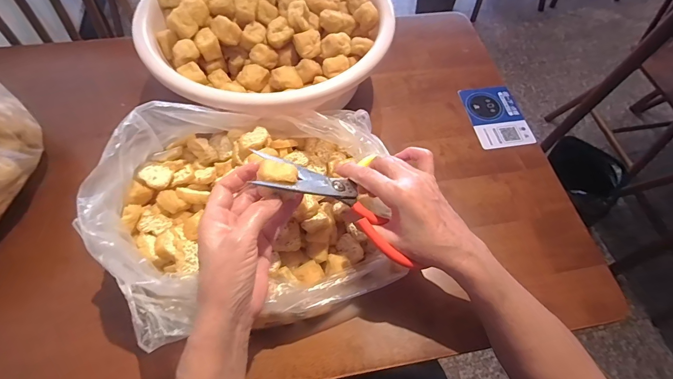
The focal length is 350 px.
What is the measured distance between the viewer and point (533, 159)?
51.3cm

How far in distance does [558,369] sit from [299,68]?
458mm

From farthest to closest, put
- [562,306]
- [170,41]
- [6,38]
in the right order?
[6,38] → [170,41] → [562,306]

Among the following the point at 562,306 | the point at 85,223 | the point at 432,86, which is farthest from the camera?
the point at 432,86

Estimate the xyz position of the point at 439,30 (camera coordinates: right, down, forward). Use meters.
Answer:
(0.200, -0.307, 0.670)

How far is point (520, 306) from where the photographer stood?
32.4cm

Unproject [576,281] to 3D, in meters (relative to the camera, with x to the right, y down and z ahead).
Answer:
(0.295, 0.113, 0.415)

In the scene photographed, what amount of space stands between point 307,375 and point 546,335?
0.244 m

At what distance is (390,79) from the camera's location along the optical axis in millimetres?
604

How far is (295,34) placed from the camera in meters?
0.488

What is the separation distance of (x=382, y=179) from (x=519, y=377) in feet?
0.815

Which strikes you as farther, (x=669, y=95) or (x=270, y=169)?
(x=669, y=95)

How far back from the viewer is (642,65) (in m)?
1.159

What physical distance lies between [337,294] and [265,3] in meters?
0.408

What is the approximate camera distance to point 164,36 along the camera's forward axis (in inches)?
18.58

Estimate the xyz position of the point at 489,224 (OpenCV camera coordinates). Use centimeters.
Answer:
(20.7, 4.8, 46.3)

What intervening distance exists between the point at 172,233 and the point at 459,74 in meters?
0.528

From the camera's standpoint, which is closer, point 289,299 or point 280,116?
point 289,299

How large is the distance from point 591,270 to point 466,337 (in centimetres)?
18.2

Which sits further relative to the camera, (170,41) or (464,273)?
(170,41)

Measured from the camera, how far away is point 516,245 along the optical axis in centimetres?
44.7

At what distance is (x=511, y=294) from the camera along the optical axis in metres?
0.323

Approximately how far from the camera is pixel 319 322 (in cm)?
39.6
